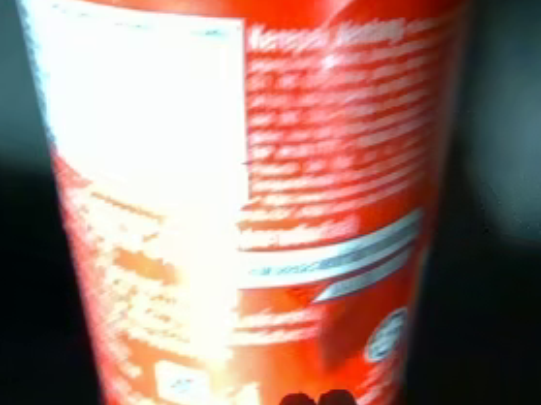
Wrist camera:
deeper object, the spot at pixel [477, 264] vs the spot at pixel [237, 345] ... the spot at pixel [477, 264]
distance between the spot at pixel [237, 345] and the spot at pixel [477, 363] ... 8 centimetres
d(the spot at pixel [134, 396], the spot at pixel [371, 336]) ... 4 centimetres
